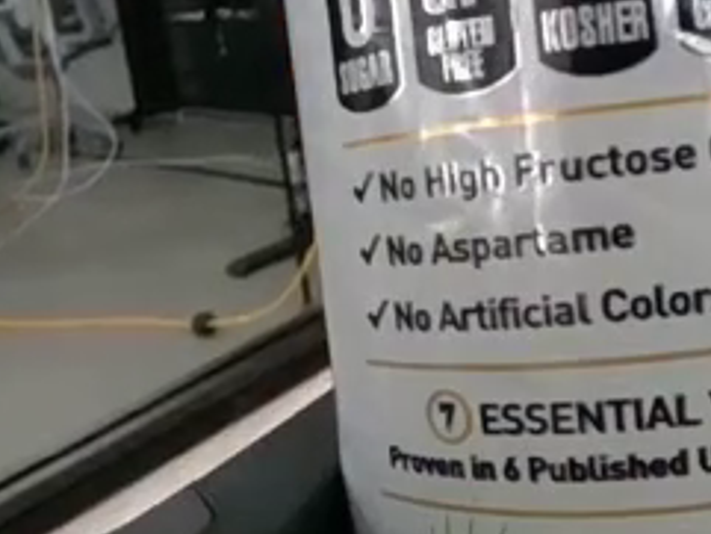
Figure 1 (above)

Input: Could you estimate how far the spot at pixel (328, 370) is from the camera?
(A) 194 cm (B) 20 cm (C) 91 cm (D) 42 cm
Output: (D)
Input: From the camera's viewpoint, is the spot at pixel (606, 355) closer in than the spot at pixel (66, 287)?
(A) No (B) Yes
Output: (B)
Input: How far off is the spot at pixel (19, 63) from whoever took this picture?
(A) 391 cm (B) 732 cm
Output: (A)
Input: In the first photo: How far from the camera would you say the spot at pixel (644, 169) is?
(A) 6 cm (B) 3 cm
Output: (A)
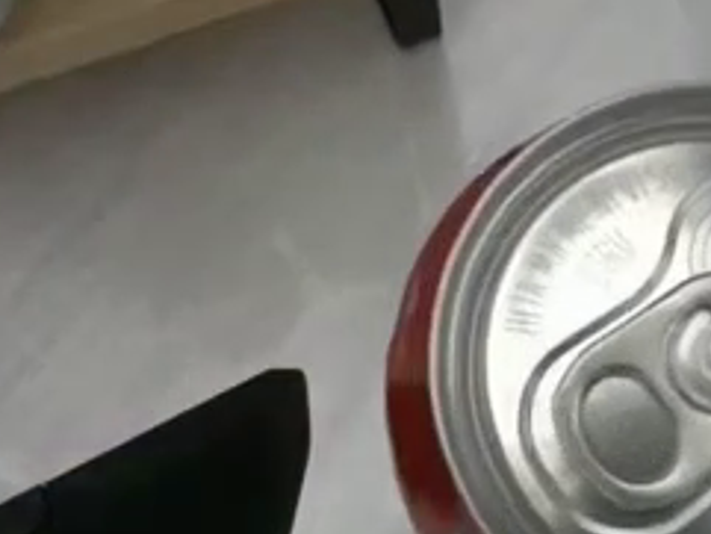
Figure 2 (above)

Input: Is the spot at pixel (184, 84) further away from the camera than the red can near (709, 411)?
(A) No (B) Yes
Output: (B)
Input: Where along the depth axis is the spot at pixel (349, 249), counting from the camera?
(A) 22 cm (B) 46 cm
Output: (A)
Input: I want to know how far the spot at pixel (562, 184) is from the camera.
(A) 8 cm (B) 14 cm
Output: (A)
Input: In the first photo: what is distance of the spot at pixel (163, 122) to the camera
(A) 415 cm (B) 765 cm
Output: (A)
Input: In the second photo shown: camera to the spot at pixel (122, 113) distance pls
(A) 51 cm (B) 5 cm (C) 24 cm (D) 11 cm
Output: (C)
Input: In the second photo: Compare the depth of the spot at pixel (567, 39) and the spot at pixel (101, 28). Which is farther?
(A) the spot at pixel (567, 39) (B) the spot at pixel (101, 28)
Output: (A)
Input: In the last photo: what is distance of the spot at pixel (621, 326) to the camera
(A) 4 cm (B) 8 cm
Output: (B)
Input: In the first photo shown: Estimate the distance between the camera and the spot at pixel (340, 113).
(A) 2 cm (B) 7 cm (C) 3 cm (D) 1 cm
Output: (B)
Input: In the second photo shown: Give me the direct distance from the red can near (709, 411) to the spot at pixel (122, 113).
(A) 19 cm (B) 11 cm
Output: (A)
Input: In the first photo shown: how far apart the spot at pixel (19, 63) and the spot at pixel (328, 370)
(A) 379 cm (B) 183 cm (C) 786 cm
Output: (A)
